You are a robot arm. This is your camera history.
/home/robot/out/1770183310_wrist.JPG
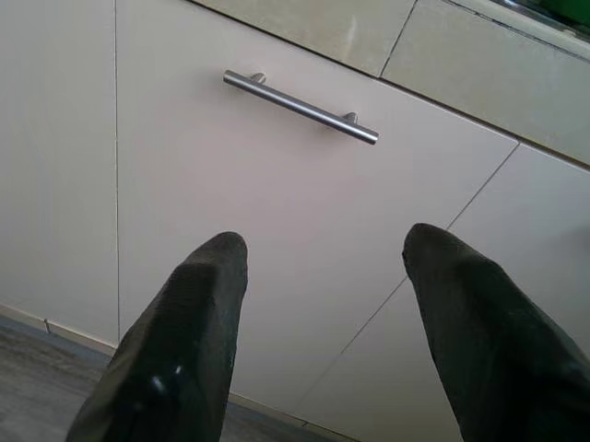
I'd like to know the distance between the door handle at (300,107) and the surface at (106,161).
27.3 centimetres
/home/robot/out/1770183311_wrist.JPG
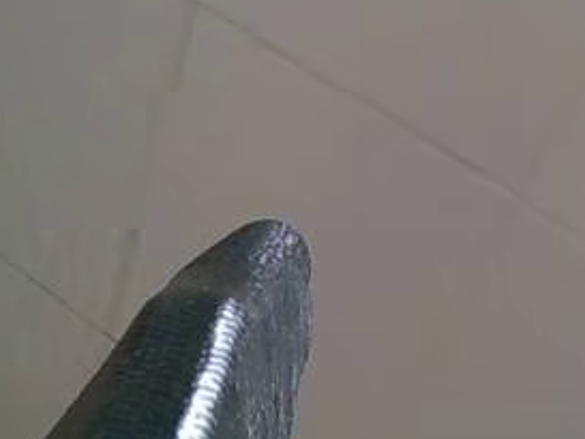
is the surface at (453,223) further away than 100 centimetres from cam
no
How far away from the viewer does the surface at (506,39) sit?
35.3 centimetres
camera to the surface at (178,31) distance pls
45.3 centimetres
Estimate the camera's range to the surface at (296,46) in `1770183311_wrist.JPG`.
41.5 centimetres
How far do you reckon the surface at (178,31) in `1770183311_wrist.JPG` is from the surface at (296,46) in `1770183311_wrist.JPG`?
7.2 centimetres
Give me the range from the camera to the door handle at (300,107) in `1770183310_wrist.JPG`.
33.5 centimetres
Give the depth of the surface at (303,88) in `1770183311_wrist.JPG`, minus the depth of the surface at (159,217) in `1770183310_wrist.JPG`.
-7.9 centimetres
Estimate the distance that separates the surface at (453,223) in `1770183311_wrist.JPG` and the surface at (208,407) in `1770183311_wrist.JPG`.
34.5 centimetres
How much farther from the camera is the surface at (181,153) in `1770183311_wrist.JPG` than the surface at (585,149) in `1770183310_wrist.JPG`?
15.3 centimetres
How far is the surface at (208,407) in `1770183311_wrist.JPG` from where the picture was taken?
6.6 centimetres
